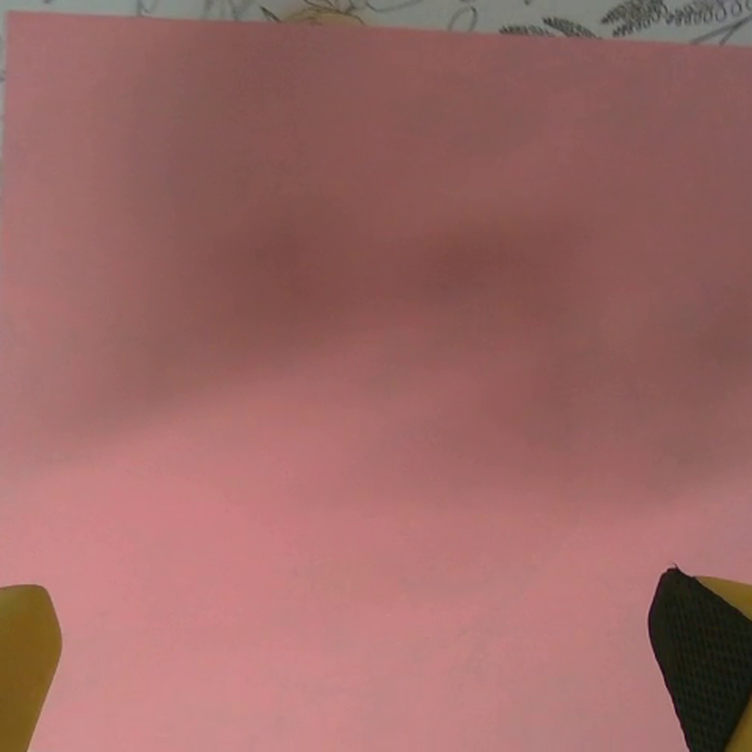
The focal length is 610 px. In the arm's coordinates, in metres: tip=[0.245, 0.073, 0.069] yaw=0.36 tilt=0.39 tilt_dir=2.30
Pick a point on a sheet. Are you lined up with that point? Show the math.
Sheet: pixel (395, 376)
Spot straight below the gripper: (391, 503)
Error right in the picture ~ 0.001 m
Error up in the picture ~ 0.032 m
Picture right, in the arm's axes = (cos(yaw), sin(yaw)) = (cos(0.36), sin(0.36)) = (0.936, 0.352)
Picture up, in the arm's axes = (-sin(yaw), cos(yaw)) = (-0.352, 0.936)
Move = error right * picture right + error up * picture up = 0.001 * (0.936, 0.352) + 0.032 * (-0.352, 0.936) = (-0.010, 0.030) m
Goal = tip + move = (0.245, 0.073) + (-0.010, 0.030) = (0.235, 0.103) m
Length of the move = sqrt((-0.010)**2 + 0.030**2) = 0.032 m
Lined up (within 0.02 m)? 0.032 >= 0.02, so no
